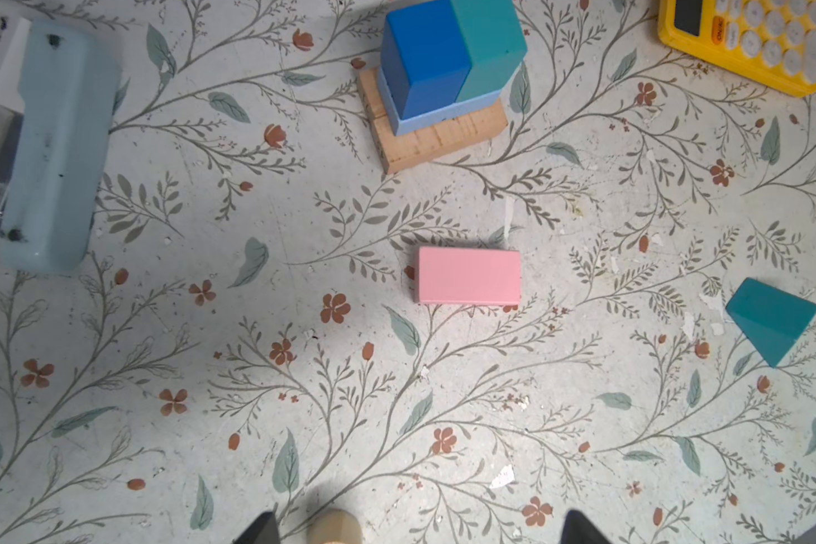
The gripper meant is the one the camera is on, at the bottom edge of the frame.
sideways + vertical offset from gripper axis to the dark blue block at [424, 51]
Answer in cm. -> 0.5 right, 11.1 up
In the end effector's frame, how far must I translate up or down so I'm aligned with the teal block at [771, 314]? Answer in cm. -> 2.2 down
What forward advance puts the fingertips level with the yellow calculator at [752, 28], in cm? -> 24.3
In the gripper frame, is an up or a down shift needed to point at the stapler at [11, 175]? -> up
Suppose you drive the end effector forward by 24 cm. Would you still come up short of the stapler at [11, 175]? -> nope
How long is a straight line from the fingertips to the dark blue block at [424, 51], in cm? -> 17.1
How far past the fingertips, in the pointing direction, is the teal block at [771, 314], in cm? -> 15.9
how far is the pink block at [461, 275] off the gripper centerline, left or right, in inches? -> 1.0 right
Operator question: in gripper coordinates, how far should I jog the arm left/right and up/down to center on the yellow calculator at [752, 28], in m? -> 0.227 right, 0.137 up
